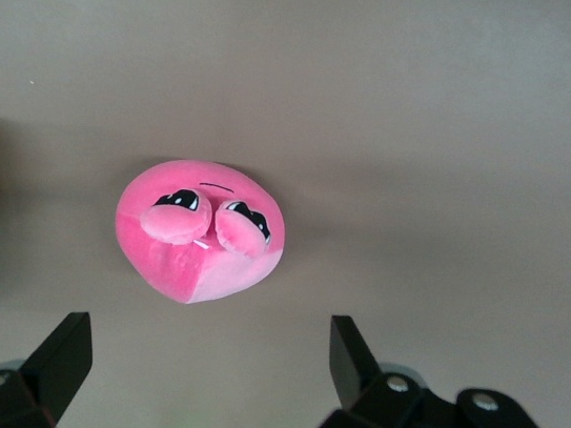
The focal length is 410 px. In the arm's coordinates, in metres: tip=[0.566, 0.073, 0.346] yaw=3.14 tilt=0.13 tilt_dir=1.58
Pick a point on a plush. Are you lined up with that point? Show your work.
Plush: pixel (201, 230)
Going straight down, the gripper lands at: (228, 172)
Error right in the picture: about -0.022 m
Error up in the picture: about -0.028 m
Picture right, in the arm's axes = (cos(yaw), sin(yaw)) = (cos(3.14), sin(3.14)) = (-1.000, 0.002)
Picture up, in the arm's axes = (-sin(yaw), cos(yaw)) = (-0.002, -1.000)
Move = error right * picture right + error up * picture up = -0.022 * (-1.000, 0.002) + (-0.028) * (-0.002, -1.000) = (0.022, 0.028) m
New position = tip + move = (0.566, 0.073) + (0.022, 0.028) = (0.588, 0.101) m
Distance to move = sqrt(0.022^2 + 0.028^2) = 0.036 m
Lined up (within 0.02 m)? 0.036 >= 0.02, so no
